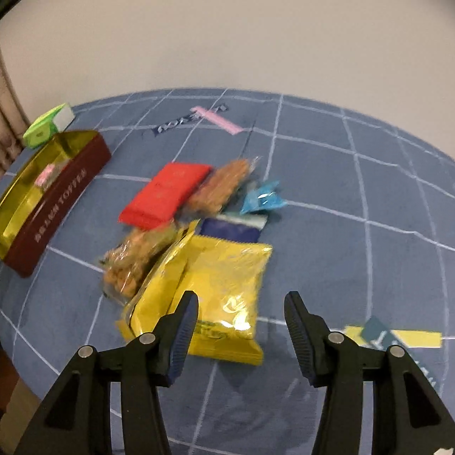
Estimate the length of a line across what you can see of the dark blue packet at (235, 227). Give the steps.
Real span ≈ 5.8 cm
Edges: (200, 225), (262, 229)
Apparent span = √((262 − 200)² + (229 − 225)²) = 62 px
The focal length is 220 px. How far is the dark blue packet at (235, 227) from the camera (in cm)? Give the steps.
Distance from the camera = focal length × real span / apparent span = 220 × 5.8 / 62 = 20.6 cm
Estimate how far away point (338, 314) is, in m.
0.171
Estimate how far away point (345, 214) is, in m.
0.224
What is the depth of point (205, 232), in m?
0.196
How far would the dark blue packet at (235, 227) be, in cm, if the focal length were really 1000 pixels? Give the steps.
Distance from the camera = focal length × real span / apparent span = 1000 × 5.8 / 62 = 93.5 cm
